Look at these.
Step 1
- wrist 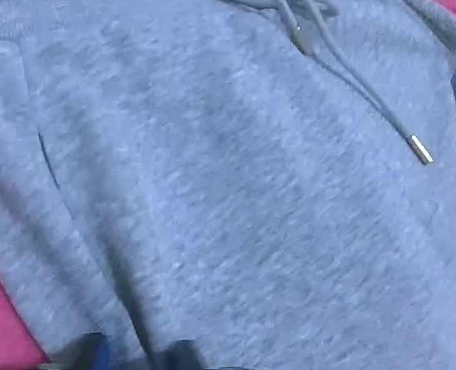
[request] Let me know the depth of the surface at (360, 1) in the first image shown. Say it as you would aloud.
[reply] Two hundred ninety-two millimetres.
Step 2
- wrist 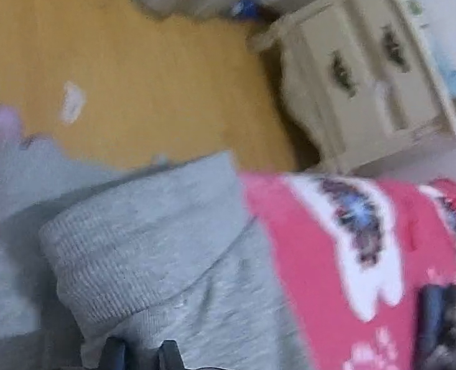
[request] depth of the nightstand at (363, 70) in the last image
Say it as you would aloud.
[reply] One thousand two hundred nine millimetres.
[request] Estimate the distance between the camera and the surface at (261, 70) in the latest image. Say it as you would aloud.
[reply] One thousand four hundred forty-two millimetres.
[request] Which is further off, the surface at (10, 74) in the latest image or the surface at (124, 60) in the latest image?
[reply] The surface at (124, 60) in the latest image.
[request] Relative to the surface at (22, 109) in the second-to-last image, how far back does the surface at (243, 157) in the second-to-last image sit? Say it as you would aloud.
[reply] Thirty-two millimetres.
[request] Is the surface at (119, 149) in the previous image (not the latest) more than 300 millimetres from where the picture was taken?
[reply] Nope.
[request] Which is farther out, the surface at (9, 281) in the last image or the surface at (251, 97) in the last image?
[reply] The surface at (251, 97) in the last image.
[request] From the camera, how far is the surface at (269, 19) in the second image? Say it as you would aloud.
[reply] One thousand five hundred millimetres.
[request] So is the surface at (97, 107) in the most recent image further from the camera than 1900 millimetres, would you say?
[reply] Nope.
